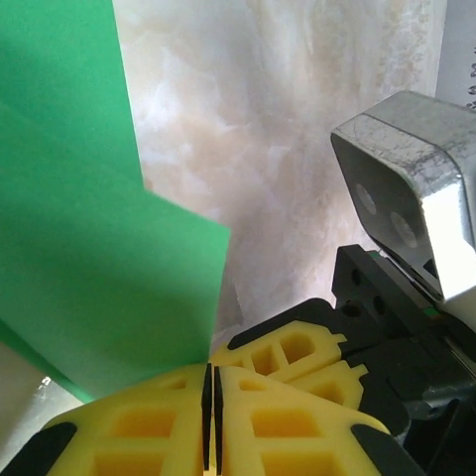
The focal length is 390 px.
The in-plane displacement between the gripper axis and the green paper at (99, 272) amounts to 2.2 centimeters left and 3.4 centimeters up.
Looking through the camera, the green paper at (99, 272) is about 7.5 centimeters away.
